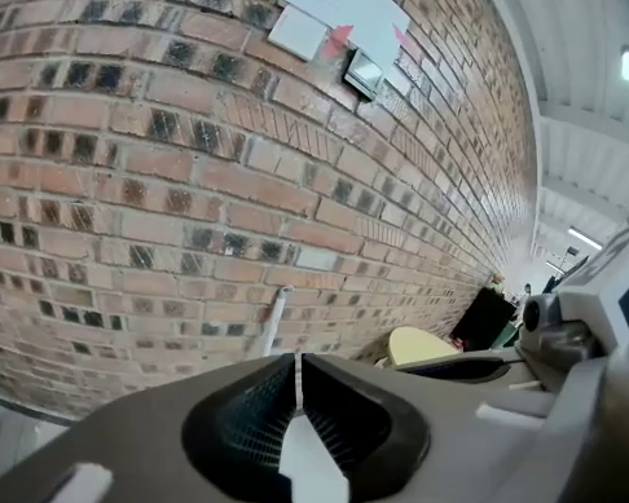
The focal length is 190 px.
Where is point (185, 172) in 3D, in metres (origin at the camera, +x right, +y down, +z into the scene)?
(-0.215, -0.137, 0.280)

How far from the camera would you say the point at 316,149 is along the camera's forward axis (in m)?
0.370

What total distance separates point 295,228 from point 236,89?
11.34 inches

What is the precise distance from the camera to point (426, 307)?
1036 millimetres

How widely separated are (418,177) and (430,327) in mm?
1226

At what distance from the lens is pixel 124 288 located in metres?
0.292

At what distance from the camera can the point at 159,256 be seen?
311 mm

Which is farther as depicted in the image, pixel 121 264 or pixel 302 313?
pixel 302 313

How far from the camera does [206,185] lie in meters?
0.306

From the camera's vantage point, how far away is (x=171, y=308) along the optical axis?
360 mm

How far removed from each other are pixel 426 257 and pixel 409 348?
0.430m

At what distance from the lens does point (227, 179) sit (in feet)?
1.048

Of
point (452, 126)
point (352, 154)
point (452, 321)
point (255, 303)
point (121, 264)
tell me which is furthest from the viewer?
point (452, 321)

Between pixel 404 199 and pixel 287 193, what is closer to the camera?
pixel 287 193

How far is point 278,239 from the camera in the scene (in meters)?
0.419

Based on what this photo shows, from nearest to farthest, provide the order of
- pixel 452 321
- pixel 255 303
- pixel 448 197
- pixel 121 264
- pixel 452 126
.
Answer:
pixel 121 264 → pixel 255 303 → pixel 452 126 → pixel 448 197 → pixel 452 321

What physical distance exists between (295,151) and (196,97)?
19.9 centimetres

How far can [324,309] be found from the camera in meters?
0.593

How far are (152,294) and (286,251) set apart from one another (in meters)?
0.311

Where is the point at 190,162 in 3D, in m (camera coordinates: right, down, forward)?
(-0.204, -0.153, 0.278)

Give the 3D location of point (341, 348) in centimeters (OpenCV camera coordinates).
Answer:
(11.5, 40.7, 76.0)

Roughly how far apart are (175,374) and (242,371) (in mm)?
595

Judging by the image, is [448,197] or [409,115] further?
[448,197]
